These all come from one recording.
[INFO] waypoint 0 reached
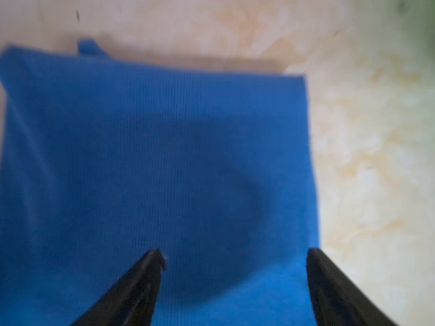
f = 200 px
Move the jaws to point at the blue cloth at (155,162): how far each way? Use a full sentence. Move 5.1 cm left and 1.9 cm up to align with the blue cloth at (155,162).
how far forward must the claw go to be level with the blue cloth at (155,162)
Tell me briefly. Around 5.5 cm forward.
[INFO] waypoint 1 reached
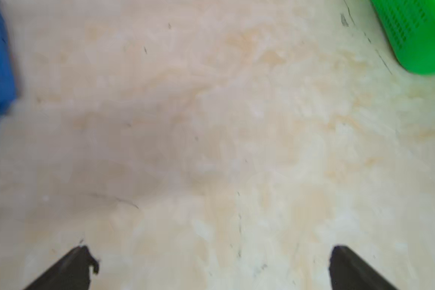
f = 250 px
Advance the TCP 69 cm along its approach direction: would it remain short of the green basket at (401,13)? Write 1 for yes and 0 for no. 0
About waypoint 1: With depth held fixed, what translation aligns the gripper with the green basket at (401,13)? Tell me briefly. Move the gripper 26.3 cm right and 5.5 cm up.
